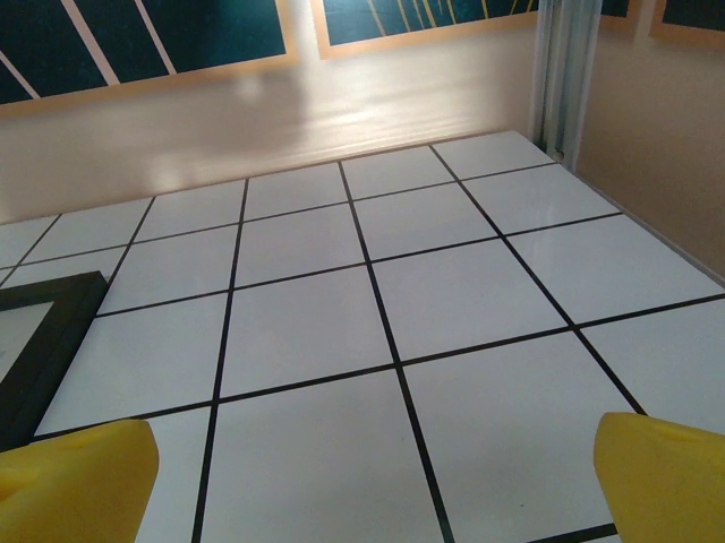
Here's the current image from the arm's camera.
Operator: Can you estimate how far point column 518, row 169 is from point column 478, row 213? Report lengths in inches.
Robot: 3.5 inches.
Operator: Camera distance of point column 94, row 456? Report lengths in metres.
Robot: 0.075 metres.
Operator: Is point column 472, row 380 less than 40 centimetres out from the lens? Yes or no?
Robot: Yes.
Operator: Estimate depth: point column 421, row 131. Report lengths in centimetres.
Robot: 48.5 centimetres.
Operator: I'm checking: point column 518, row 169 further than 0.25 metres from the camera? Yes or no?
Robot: Yes.
